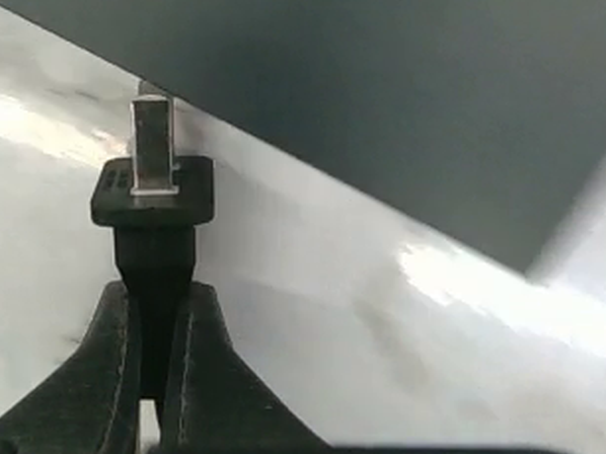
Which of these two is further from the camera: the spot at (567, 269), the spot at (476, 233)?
The spot at (567, 269)
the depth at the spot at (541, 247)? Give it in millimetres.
128 mm
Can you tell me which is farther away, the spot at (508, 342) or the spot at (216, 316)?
The spot at (508, 342)
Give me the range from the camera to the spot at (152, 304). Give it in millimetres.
130 mm
